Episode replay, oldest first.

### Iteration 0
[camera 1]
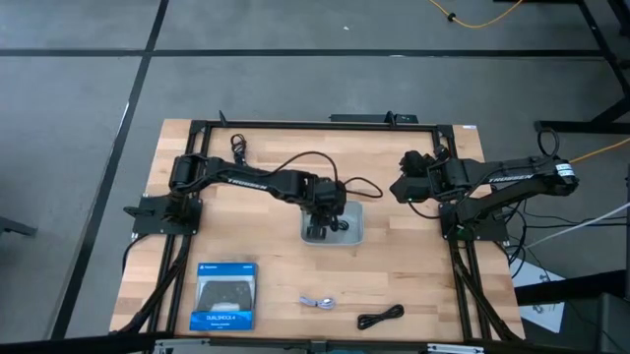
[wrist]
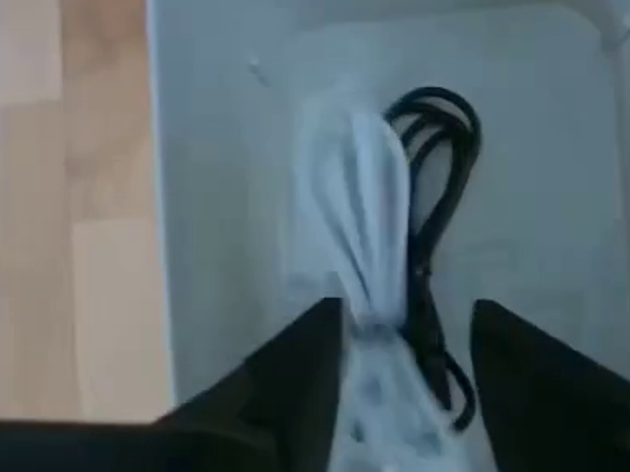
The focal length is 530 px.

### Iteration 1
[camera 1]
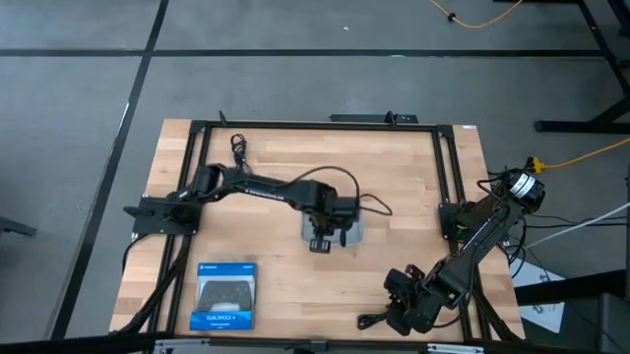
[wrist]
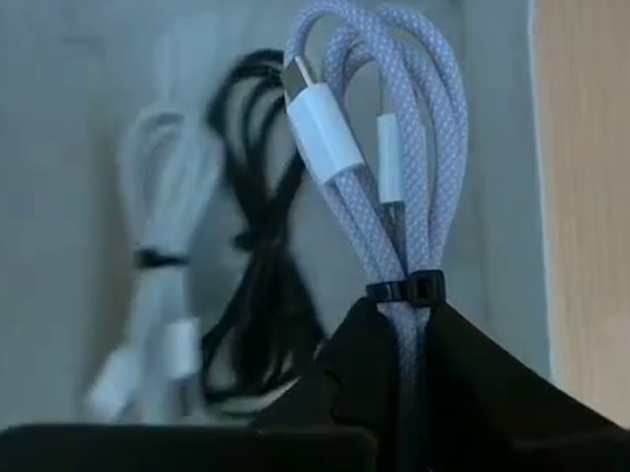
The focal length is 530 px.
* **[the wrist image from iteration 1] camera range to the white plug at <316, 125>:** 9.9 cm
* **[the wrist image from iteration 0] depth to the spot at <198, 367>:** 13.0 cm
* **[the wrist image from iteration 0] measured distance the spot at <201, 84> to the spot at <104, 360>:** 12.3 cm
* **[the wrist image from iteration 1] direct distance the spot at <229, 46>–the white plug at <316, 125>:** 10.0 cm
